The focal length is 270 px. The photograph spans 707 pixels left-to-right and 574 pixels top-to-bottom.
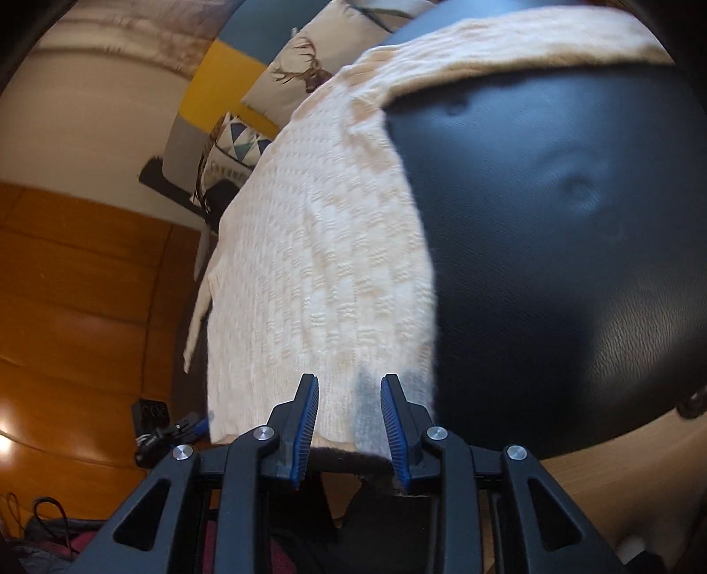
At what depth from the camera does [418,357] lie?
0.493 feet

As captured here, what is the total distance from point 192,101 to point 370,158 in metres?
1.039

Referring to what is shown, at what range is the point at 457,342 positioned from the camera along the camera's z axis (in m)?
0.136

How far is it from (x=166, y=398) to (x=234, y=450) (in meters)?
1.511

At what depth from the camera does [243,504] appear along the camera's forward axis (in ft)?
0.151

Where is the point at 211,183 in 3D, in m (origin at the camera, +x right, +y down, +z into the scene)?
(-0.550, -0.481, 0.889)

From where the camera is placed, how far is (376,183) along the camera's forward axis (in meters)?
0.210

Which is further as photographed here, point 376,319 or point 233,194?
point 233,194

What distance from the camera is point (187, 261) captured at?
4.957ft

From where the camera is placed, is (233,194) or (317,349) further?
(233,194)

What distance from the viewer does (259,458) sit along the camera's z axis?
0.211 feet

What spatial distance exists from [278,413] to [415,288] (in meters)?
0.109

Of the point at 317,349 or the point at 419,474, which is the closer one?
the point at 419,474

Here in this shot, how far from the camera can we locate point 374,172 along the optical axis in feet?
0.704

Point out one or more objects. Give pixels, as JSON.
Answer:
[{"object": "wooden floor", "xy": [79, 287]}, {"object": "sweater hem", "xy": [335, 424]}]

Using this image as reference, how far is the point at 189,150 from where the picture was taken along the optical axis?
0.871 metres

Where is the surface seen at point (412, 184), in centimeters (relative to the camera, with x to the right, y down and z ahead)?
(4.5, -8.9, 18.3)

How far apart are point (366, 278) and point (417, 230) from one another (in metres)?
0.049
